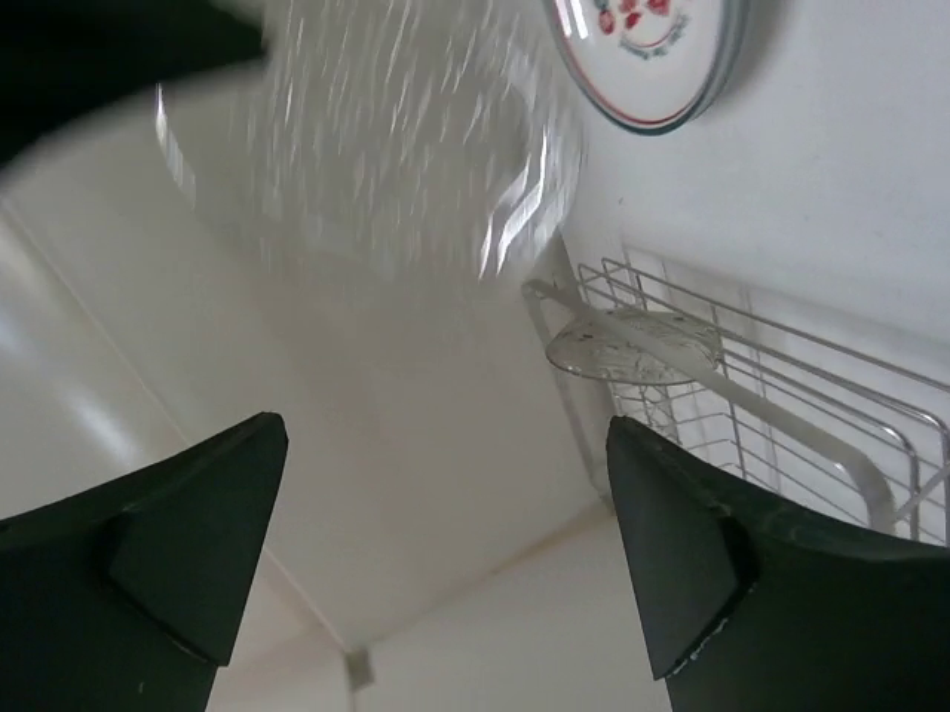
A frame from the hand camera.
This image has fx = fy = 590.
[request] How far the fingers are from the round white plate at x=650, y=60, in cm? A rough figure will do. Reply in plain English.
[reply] The gap between the jaw tips and the round white plate at x=650, y=60 is about 36 cm.
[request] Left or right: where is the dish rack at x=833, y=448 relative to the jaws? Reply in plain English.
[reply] To grasp the dish rack, the jaws have to slide right.
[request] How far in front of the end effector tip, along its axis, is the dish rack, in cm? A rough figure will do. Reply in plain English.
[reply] The forward distance from the fingertips along the gripper's axis to the dish rack is 6 cm.
